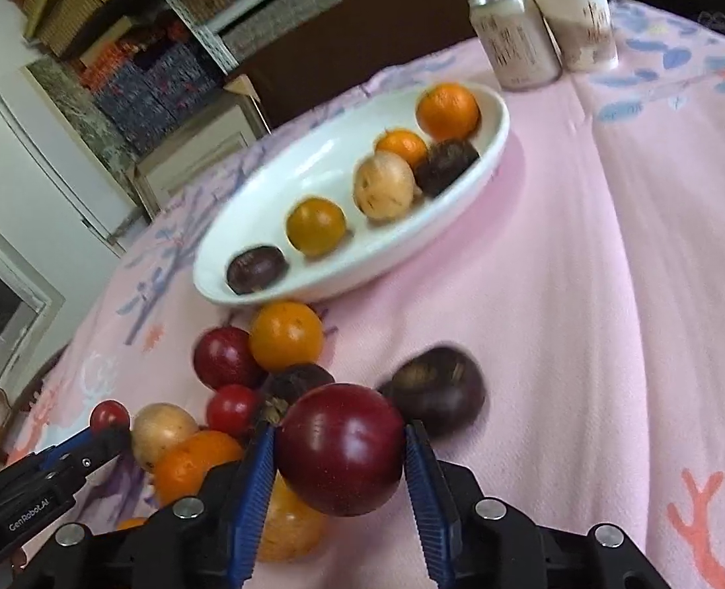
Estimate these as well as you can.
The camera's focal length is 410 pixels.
Euclidean the surface at (9, 183)–the surface at (499, 573): 63.4 inches
the surface at (282, 451) distance from viewpoint: 4.3 inches
camera-to-surface at (356, 521) distance: 5.3 inches
proximity winner the surface at (348, 61) vs the surface at (499, 573): the surface at (499, 573)
farther one between the surface at (9, 183) and the surface at (106, 76): the surface at (106, 76)
